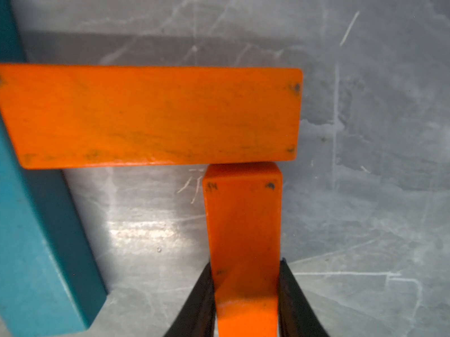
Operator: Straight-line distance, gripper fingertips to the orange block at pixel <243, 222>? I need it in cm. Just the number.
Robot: 3.8
